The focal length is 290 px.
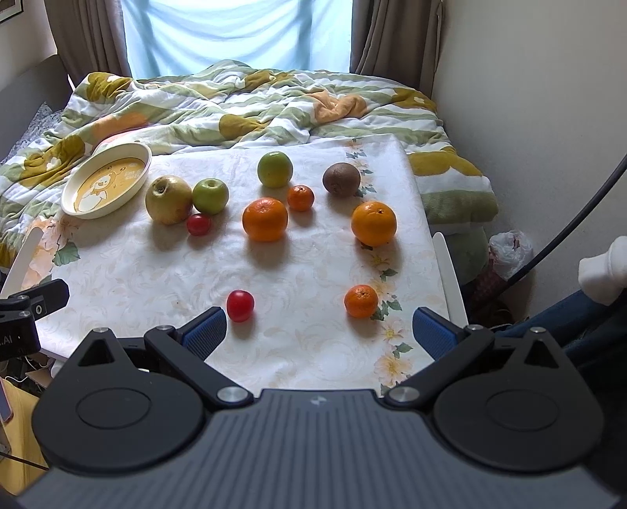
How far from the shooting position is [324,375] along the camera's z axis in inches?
10.10

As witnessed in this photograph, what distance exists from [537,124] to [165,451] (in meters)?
0.908

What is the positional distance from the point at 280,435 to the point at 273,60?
5.506 feet

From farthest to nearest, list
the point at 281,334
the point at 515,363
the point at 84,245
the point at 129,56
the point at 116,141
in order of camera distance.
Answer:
1. the point at 129,56
2. the point at 116,141
3. the point at 84,245
4. the point at 281,334
5. the point at 515,363

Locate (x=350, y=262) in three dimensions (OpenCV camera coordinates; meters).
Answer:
(0.041, 0.027, 0.345)

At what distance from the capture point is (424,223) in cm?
37.1

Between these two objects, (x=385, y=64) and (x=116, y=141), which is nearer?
(x=116, y=141)

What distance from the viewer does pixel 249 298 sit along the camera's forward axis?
0.952ft

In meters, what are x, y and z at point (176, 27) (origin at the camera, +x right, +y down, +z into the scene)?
(-0.757, -1.155, 1.132)

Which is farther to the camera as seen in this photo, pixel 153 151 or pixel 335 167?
pixel 153 151

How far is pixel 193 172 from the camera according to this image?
1.455 ft

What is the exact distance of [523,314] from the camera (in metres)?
0.672

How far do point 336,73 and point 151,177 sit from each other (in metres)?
1.103

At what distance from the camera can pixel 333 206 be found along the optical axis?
40.4 cm

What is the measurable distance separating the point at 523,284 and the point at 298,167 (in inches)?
28.02

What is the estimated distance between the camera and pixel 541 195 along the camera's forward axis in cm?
60.8

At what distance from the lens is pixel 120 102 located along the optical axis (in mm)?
835

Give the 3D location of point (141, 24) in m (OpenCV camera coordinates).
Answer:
(-0.976, -1.201, 1.062)

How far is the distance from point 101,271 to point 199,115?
2.367 feet

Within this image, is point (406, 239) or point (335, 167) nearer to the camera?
point (406, 239)

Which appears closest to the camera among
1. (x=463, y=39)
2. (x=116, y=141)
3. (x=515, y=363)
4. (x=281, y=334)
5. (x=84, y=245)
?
(x=515, y=363)

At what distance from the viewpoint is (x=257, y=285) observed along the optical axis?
0.321 metres

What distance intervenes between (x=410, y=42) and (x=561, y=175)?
1.033m
